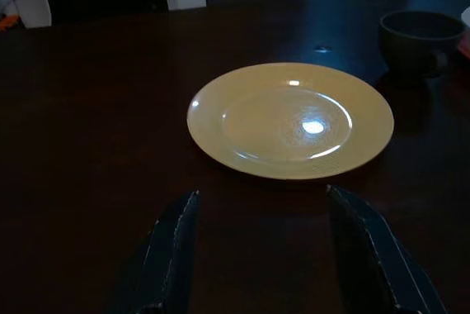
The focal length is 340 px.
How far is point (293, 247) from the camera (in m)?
0.254
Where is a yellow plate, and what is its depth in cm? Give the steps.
Position in the image: (289, 119)
Endpoints: (187, 121), (393, 121)
Size in pixels = 393 - 187 = 206 px
True size: about 20.3 cm
Distance from the camera = focal length * true size / size in pixels = 340 * 20.3 / 206 = 33.5 cm
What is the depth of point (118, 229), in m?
0.278
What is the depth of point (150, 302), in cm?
6.3
